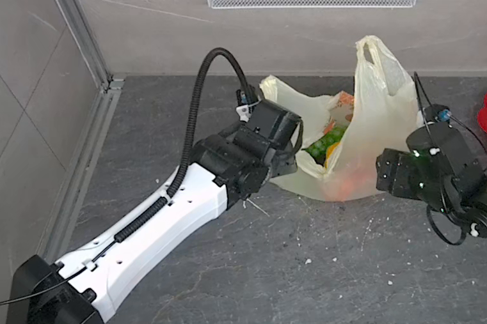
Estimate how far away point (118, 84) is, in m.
1.248
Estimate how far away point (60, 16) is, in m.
1.072
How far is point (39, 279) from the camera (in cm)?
42.6
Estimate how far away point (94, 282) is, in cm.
43.1
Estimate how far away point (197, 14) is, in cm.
111.9
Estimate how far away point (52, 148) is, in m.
1.046
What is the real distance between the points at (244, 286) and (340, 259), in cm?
19.0
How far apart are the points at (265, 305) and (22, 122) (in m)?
0.595
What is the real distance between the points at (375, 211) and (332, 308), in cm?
21.9
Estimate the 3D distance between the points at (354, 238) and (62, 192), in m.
0.670
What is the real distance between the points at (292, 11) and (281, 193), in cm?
43.7
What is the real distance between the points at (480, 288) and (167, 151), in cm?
72.1
